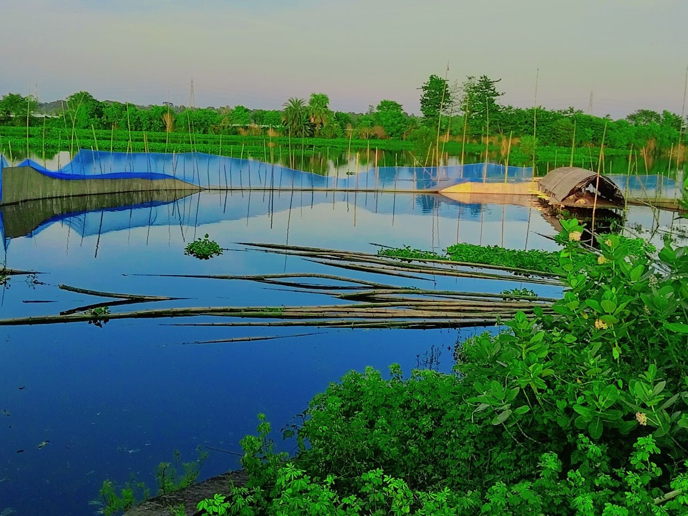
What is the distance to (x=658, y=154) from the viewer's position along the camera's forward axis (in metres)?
43.8

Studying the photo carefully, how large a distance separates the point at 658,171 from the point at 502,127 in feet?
61.8

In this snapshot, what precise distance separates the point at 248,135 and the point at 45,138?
14057 millimetres

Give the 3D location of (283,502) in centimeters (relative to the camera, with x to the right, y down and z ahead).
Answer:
(-24, 98, 257)

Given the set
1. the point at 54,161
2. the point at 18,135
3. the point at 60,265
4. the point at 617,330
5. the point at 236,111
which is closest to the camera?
the point at 617,330

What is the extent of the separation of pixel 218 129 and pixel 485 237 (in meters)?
37.3

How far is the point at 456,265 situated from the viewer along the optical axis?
1114 centimetres

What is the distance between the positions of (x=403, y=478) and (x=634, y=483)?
112 cm

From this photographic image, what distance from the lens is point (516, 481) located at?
9.70 ft

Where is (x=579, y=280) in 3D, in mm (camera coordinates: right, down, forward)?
(1066, 102, 2946)

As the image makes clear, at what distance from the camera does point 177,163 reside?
2348cm

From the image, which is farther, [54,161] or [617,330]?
[54,161]

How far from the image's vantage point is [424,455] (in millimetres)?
3210

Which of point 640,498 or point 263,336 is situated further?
point 263,336

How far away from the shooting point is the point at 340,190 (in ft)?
79.5

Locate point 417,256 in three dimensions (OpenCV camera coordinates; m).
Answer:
(1.28, -0.02, 11.27)

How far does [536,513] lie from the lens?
7.98ft

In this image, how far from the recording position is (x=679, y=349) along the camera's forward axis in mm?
2916

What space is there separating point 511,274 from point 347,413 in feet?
24.4

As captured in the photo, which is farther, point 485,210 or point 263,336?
point 485,210

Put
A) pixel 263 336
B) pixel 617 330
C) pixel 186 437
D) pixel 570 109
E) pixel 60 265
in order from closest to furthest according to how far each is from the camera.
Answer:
pixel 617 330 < pixel 186 437 < pixel 263 336 < pixel 60 265 < pixel 570 109

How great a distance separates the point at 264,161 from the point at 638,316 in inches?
1025

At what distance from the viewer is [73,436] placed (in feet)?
16.3
